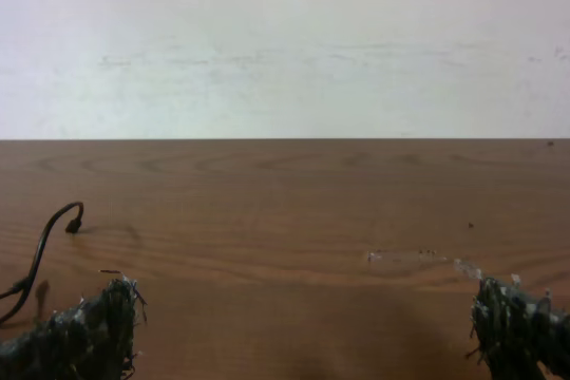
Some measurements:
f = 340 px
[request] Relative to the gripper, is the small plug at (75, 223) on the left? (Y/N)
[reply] Y.
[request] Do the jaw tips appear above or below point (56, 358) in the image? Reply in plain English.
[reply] The jaw tips appear above point (56, 358) in the image.
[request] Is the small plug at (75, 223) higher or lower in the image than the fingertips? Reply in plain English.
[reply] The small plug at (75, 223) is higher in the image.
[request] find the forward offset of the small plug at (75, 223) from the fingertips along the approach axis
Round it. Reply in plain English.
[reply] The along-axis distance from the fingertips to the small plug at (75, 223) works out to 29 centimeters.
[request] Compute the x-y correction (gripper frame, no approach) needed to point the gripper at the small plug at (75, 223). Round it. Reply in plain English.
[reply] To center the small plug at (75, 223) on the tool axis, the gripper moves 27 centimeters left and 14 centimeters down.
